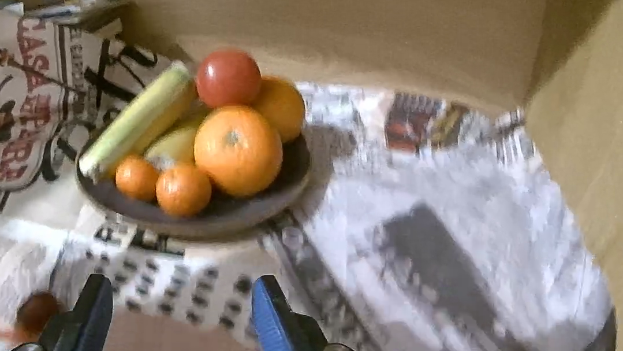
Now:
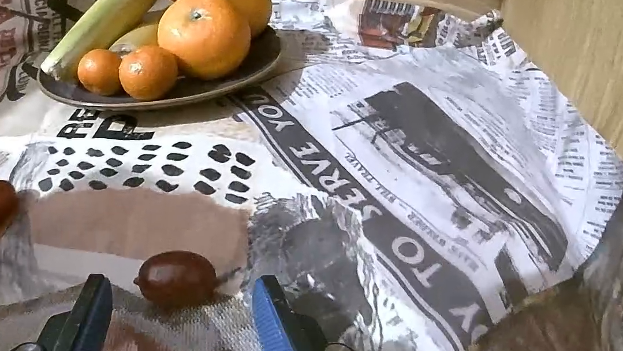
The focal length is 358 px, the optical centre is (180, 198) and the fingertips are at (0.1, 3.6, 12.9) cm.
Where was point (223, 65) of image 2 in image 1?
[254, 187]
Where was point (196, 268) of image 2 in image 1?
out of view
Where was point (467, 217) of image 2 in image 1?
out of view
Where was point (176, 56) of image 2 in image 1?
[211, 176]
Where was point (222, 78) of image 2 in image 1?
[252, 197]
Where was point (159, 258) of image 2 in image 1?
out of view
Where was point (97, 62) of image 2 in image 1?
[135, 176]
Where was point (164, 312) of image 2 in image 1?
out of view
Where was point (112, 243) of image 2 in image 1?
out of view
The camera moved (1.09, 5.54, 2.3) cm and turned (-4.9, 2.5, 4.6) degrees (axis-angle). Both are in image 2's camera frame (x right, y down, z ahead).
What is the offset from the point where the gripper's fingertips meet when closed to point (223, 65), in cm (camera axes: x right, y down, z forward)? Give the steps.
In image 1: (254, 187)
Lens distortion: too large to triangulate
Estimated depth ≈ 22.2 cm
Right of the camera ≈ 2.8 cm
Down from the camera ≈ -8.7 cm
Offset = (right, down, depth) - fingertips = (2.8, -8.7, 22.2) - (0.1, 3.6, 12.9) = (2.7, -12.3, 9.3) cm
Would closing now pinch that exact spot? no
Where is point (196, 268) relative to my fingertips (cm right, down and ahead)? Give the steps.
In image 1: out of view, so can't triangulate
Estimated depth ≈ 12.4 cm
Right of the camera = (x - centre x) · depth / focal length = (196 - 180) · 12.4 / 358 = 0.6 cm
Down from the camera = (y - centre y) · depth / focal length = (268 - 198) · 12.4 / 358 = 2.4 cm
Offset = (right, down, depth) - fingertips = (0.6, 2.4, 12.4) - (0.1, 3.6, 12.9) = (0.5, -1.2, -0.5) cm
Would closing now pinch that exact spot? maybe
